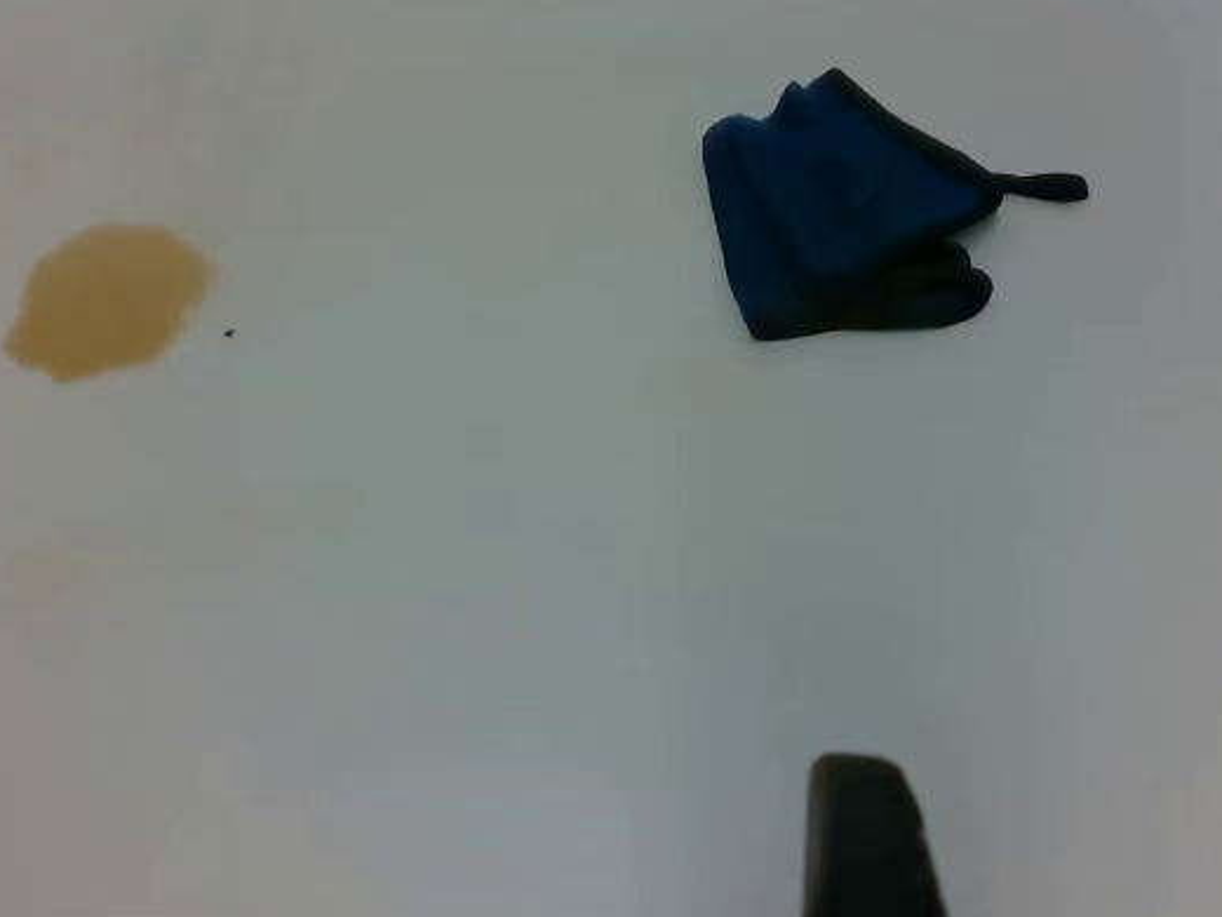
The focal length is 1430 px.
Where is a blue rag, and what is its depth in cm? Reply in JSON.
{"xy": [837, 203], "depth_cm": 61.0}
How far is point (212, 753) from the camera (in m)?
0.498
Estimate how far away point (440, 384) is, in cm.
58.0
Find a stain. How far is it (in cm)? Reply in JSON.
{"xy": [106, 304], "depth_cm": 60.9}
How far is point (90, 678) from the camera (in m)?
0.515
